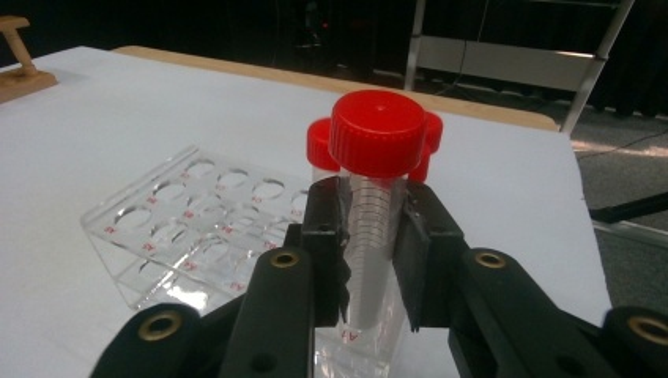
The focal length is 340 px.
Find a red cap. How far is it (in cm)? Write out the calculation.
Pixel: (377, 140)
Edges: (331, 130), (422, 137)
Apparent size = √((422 − 331)² + (137 − 130)²) = 91 px
Real size ≈ 1.9 cm
Distance = focal length × real size ÷ apparent size = 340 × 1.9 ÷ 91 = 7.1 cm
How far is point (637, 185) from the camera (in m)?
1.320
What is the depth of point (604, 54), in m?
1.305
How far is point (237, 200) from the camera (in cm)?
17.9
